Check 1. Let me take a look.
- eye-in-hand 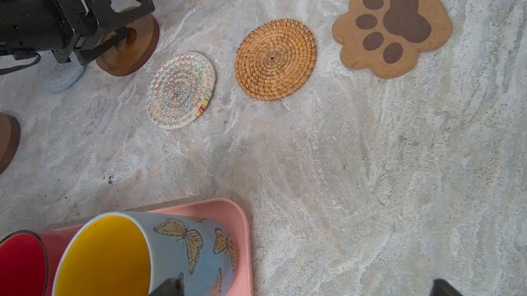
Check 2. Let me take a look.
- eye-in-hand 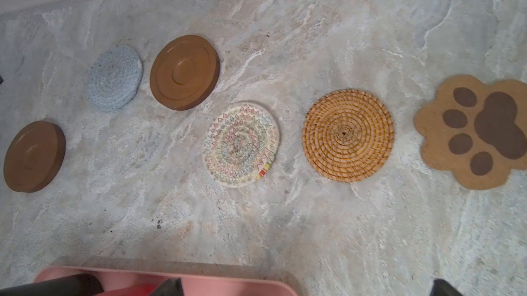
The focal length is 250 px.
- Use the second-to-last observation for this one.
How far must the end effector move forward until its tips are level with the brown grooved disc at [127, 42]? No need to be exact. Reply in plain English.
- Roughly 360 millimeters.
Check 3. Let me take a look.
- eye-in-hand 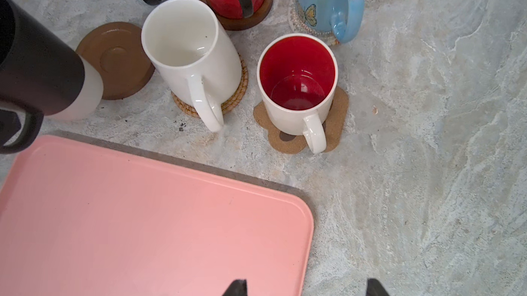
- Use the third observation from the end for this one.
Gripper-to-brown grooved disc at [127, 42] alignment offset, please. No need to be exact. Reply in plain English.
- That's 259 millimeters to the left and 52 millimeters up.
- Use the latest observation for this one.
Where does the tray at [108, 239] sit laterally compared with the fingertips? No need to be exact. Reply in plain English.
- That's 228 millimeters to the left.
